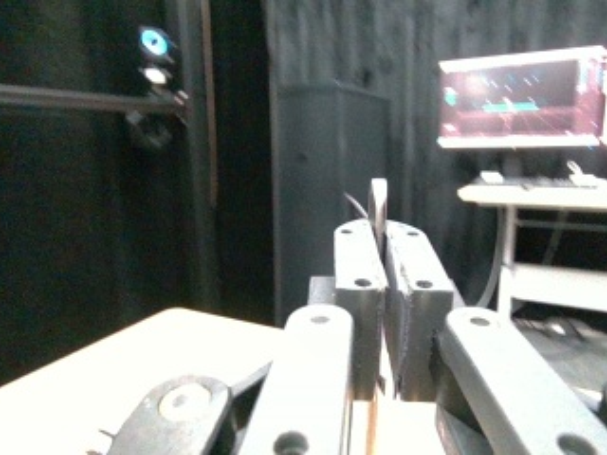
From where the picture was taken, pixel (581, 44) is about 1569 mm away.
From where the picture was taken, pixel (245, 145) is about 1552 mm away.
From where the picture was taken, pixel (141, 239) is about 1520 mm away.
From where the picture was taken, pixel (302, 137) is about 1647 mm away.
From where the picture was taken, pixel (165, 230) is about 1601 mm away.
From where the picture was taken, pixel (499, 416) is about 51 mm away.
